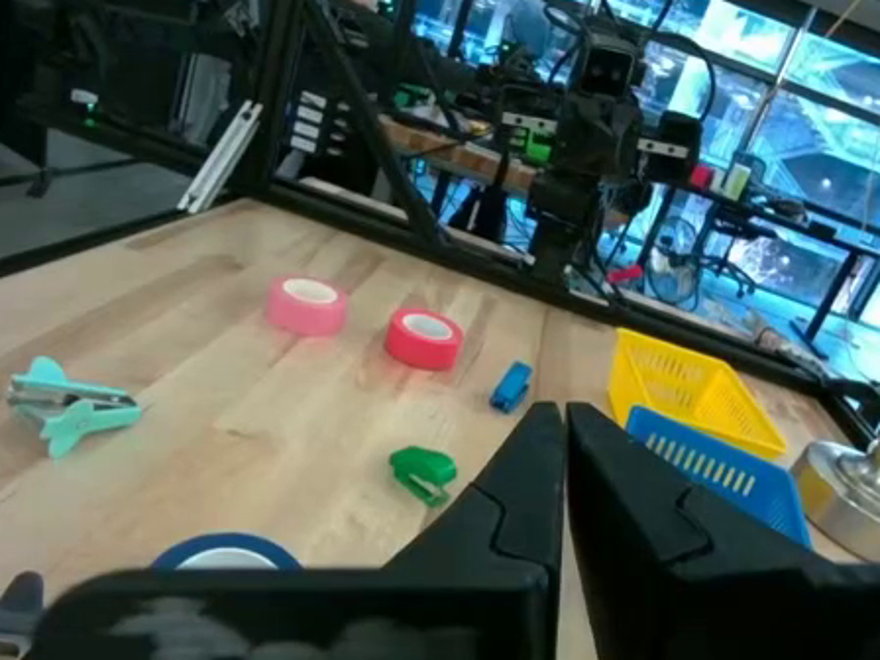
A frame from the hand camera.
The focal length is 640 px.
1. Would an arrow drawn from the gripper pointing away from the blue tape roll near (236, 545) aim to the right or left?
right
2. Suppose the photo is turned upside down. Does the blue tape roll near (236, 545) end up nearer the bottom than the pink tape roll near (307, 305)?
no
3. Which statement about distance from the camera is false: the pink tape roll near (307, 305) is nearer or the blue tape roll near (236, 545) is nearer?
the pink tape roll is nearer
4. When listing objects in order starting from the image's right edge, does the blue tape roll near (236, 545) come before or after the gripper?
after
